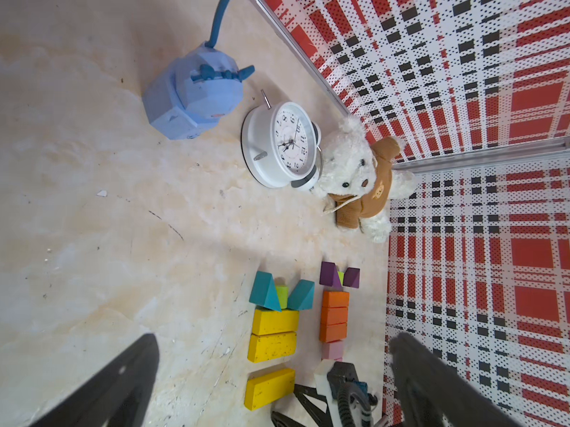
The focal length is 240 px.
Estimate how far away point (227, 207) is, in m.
0.312
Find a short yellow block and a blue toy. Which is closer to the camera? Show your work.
Short yellow block: at (269, 387), depth: about 33.7 cm
Blue toy: at (193, 94), depth: about 19.2 cm
Depths: 19.2 < 33.7
Closer to the camera: blue toy
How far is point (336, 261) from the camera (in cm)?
51.9
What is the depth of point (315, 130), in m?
0.375
